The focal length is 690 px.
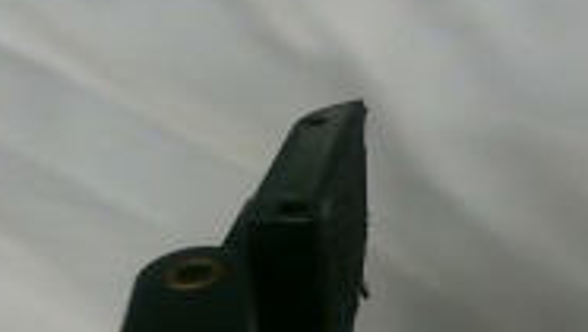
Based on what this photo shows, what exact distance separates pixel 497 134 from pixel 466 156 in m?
0.011

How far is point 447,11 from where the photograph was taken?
205mm

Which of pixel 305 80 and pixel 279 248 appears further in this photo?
pixel 305 80

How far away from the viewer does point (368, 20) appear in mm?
207

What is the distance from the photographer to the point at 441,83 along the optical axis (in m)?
0.191

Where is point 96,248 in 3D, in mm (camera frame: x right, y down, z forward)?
(-46, 20, 179)

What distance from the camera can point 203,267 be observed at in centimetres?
7.7

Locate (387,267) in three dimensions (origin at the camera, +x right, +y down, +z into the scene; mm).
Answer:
(23, 25, 168)

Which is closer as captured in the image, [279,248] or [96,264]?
[279,248]

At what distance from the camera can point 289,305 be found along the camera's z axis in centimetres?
7.9

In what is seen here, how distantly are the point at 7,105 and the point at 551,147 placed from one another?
0.150 meters

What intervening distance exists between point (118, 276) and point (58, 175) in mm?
36

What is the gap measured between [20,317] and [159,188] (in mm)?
42

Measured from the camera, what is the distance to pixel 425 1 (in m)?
0.209

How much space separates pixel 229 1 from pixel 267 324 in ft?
0.508

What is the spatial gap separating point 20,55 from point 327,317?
16.9cm

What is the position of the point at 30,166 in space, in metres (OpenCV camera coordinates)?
(-0.067, 0.000, 0.196)

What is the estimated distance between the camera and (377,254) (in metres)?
0.170

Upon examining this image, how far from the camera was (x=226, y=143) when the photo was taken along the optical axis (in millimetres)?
189

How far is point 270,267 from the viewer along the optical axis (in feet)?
0.256
